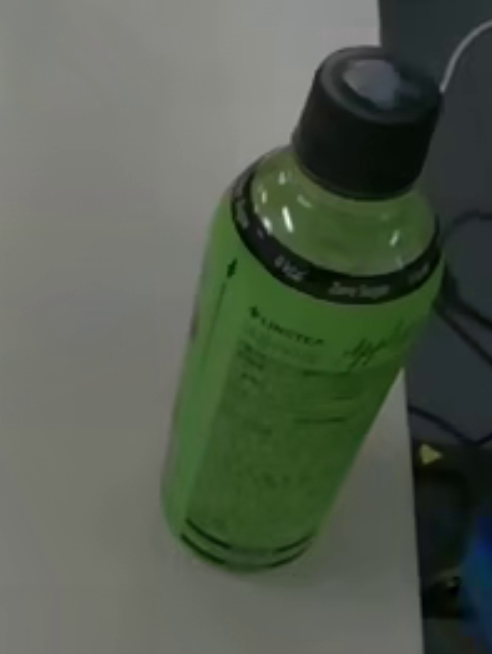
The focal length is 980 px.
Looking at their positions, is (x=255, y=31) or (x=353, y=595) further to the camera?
(x=255, y=31)

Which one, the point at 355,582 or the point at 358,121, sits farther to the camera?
the point at 355,582

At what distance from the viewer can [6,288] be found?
1.430ft

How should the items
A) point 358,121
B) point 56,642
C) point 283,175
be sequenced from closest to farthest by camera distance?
point 358,121 → point 283,175 → point 56,642

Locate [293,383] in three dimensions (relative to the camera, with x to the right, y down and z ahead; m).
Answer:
(0.012, 0.015, 0.268)

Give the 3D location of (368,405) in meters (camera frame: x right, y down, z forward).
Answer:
(0.034, 0.022, 0.286)

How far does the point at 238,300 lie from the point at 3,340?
7.55 inches

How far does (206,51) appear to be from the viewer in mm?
565

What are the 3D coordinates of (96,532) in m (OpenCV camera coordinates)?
(-0.057, 0.078, 0.372)

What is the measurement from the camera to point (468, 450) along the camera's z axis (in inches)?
42.50

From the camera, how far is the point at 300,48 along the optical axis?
1.903ft

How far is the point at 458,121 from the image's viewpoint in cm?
174.3

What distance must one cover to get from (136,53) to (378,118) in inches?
14.33

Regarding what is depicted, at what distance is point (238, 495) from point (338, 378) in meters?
0.073

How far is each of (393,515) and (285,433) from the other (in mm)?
127

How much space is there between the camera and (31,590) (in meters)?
0.354

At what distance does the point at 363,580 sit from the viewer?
0.379 metres

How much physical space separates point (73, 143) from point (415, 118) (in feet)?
1.017

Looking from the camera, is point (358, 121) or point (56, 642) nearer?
point (358, 121)

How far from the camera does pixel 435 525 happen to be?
1019 millimetres

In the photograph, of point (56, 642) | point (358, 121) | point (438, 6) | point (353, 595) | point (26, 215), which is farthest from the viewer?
point (438, 6)

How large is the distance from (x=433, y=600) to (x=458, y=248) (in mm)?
813

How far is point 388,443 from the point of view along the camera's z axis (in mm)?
421
